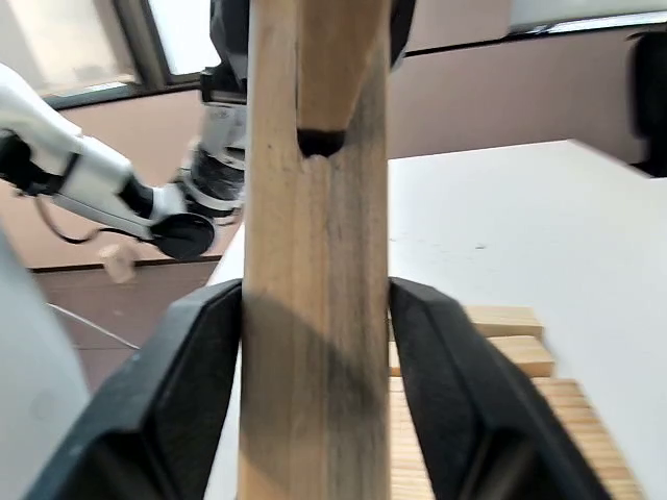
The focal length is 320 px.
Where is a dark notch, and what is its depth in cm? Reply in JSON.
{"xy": [320, 141], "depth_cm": 9.0}
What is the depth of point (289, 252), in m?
0.09
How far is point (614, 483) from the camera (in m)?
0.20
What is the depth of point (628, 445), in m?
0.24
